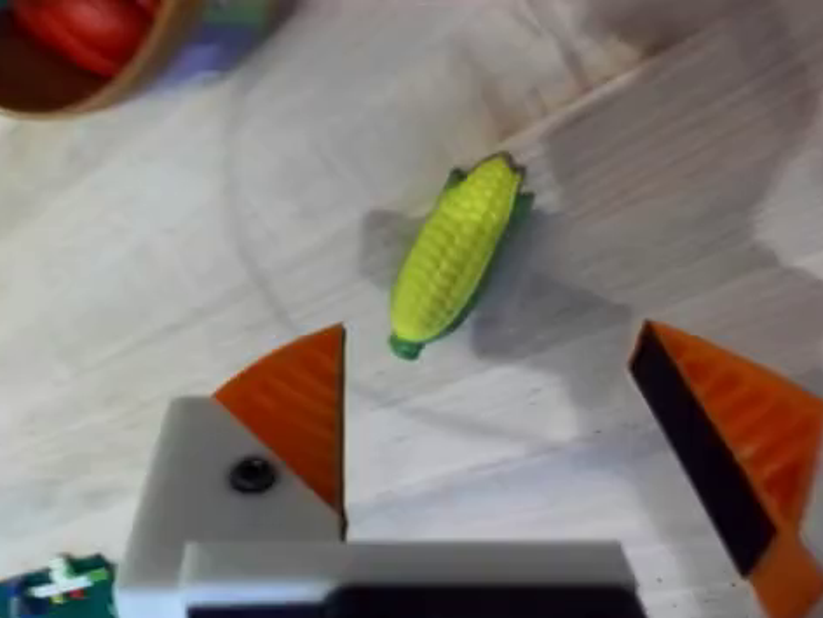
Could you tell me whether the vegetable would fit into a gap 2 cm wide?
No.
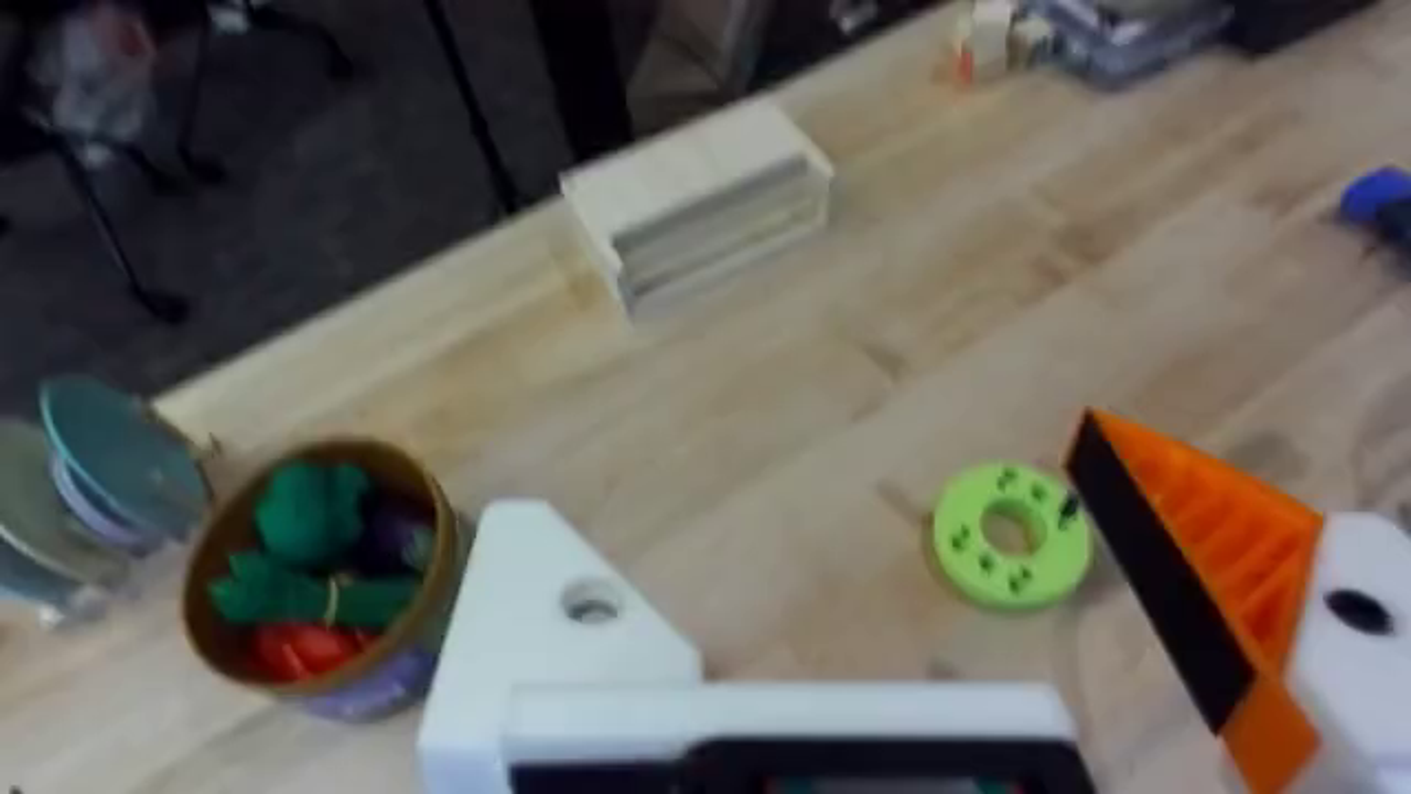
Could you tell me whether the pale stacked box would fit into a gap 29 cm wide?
Yes.
